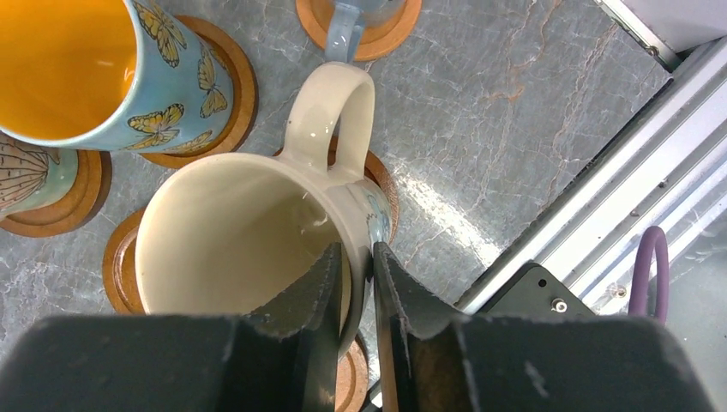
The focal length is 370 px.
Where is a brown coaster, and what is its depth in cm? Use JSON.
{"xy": [44, 222], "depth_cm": 28.1}
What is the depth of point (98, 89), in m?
0.239
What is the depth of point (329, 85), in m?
0.144
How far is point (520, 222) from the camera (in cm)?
28.1
